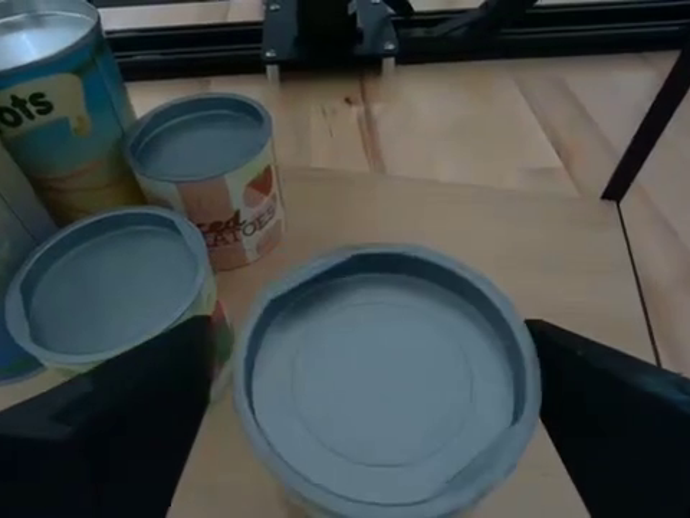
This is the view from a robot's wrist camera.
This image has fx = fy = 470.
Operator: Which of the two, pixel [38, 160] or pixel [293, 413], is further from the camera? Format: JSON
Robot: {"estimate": "pixel [38, 160]"}
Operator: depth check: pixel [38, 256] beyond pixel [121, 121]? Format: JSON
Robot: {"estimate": false}
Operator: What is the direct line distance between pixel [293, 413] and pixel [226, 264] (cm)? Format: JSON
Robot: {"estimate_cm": 13.7}
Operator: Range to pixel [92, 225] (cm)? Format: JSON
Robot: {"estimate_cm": 16.8}
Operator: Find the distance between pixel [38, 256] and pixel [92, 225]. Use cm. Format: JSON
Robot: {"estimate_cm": 2.1}
